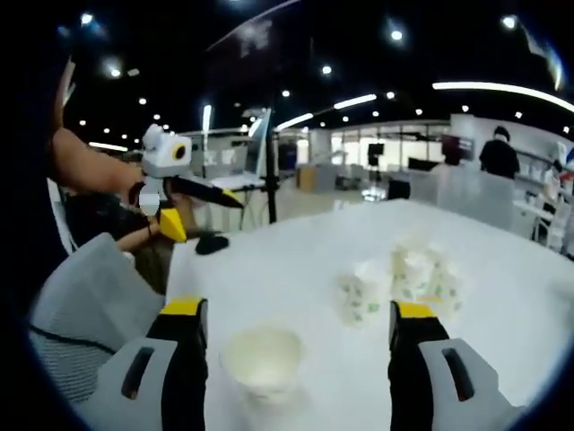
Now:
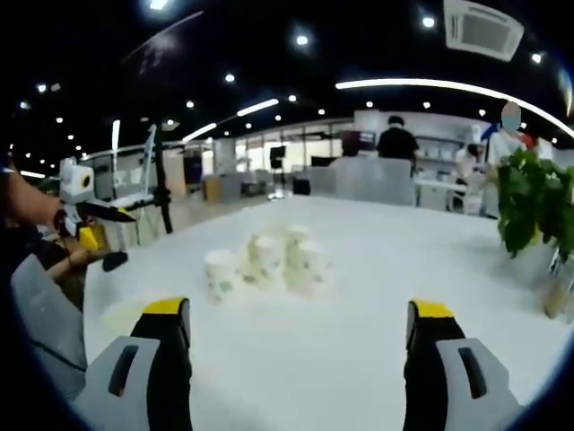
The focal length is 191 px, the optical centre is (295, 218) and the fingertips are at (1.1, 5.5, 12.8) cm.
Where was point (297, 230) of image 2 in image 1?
[435, 249]
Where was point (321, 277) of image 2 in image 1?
[459, 306]
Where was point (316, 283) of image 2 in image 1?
[453, 311]
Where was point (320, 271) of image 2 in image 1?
[462, 300]
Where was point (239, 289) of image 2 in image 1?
[382, 311]
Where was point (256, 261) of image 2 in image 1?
[400, 280]
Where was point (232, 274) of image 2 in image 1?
[382, 295]
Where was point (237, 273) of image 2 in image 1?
[387, 294]
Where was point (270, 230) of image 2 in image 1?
[411, 244]
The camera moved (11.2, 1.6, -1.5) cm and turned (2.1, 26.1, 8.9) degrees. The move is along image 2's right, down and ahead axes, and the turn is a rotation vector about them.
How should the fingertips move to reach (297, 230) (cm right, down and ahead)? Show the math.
Same point in image 1: (435, 249)
Lens distortion: too large to triangulate
Estimated depth ≈ 35.8 cm
Right of the camera = (x − centre x) × depth ÷ focal length = (297 − 295) × 35.8 ÷ 191 = 0.4 cm
Down from the camera = (y − centre y) × depth ÷ focal length = (230 − 218) × 35.8 ÷ 191 = 2.2 cm
From the fingertips = (right, down, depth) − fingertips = (0.4, 2.2, 35.8) − (1.1, 5.5, 12.8) = (-0.7, -3.3, 23.0) cm
Between the fingers? no
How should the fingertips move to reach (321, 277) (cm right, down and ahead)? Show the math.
Same point in image 1: (459, 306)
Lens distortion: too large to triangulate
Estimated depth ≈ 27.6 cm
Right of the camera ≈ 3.9 cm
Down from the camera ≈ 8.9 cm
From the fingertips = (right, down, depth) − fingertips = (3.9, 8.9, 27.6) − (1.1, 5.5, 12.8) = (2.8, 3.4, 14.8) cm
Between the fingers? no
